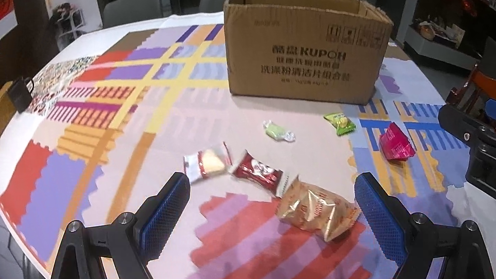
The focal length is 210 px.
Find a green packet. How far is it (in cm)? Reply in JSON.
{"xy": [339, 122], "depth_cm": 29.1}
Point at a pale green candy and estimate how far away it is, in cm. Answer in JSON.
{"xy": [278, 130], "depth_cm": 28.1}
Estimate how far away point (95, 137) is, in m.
0.265
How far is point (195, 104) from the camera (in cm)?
32.8
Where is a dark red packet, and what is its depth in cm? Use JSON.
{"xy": [257, 170], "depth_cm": 22.5}
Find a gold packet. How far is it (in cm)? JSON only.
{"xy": [316, 209], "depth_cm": 17.9}
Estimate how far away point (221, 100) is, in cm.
33.7
